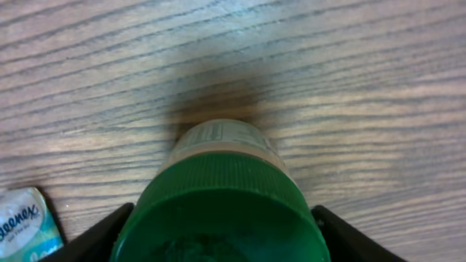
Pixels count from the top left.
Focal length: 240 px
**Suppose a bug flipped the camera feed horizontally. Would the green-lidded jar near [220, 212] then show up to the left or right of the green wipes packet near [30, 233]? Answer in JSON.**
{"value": "left"}

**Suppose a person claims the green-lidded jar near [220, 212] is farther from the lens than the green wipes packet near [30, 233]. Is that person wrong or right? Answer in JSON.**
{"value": "wrong"}

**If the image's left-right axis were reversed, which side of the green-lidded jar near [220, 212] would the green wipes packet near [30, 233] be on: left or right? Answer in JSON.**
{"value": "right"}

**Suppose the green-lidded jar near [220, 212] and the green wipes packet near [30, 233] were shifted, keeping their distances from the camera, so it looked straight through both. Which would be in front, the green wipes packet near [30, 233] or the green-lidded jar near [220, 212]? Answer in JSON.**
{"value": "the green-lidded jar"}

